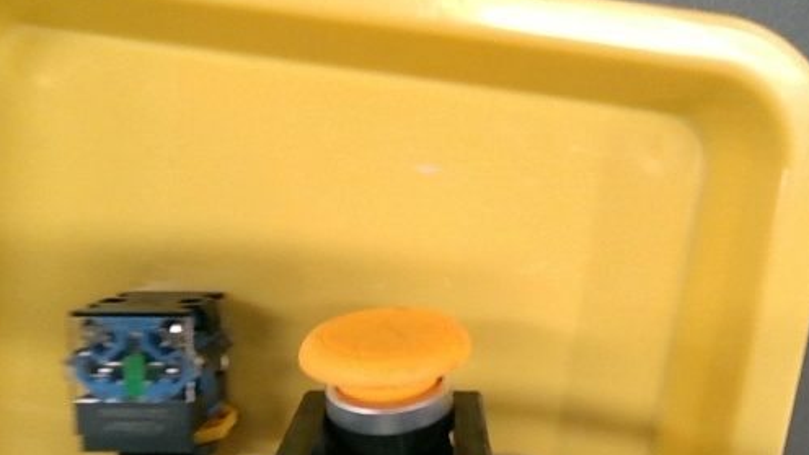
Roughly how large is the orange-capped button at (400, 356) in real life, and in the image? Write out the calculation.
True size ~ 3.7 cm
Edges: (299, 356), (468, 356)
Size in the image = 468 - 299 = 169 px
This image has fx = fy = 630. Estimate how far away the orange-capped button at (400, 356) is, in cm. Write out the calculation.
Distance = focal length * true size / size in the image = 630 * 3.7 / 169 = 13.8 cm
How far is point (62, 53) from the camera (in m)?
0.190
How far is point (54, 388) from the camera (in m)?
0.202
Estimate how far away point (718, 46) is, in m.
0.159
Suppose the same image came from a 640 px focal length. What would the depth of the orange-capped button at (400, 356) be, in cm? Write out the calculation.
Distance = focal length * true size / size in the image = 640 * 3.7 / 169 = 14.0 cm
